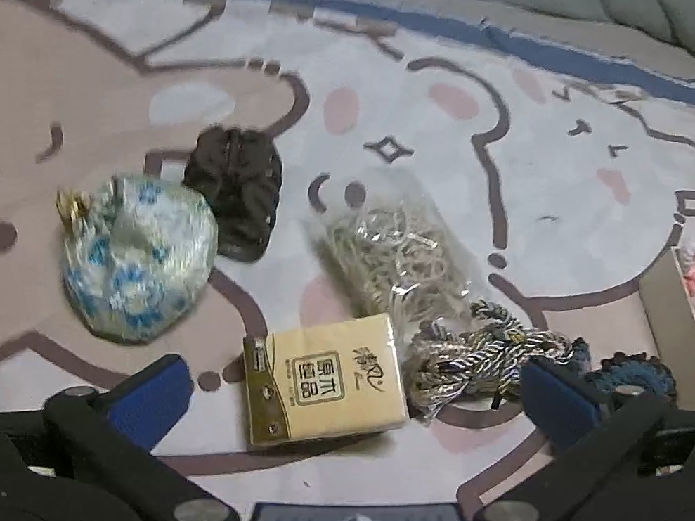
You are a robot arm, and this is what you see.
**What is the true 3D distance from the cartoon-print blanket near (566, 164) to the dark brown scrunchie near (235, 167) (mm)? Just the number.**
296

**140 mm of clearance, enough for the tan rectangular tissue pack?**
Yep

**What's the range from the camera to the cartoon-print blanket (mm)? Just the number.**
441

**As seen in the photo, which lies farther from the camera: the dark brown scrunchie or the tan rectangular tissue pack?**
dark brown scrunchie

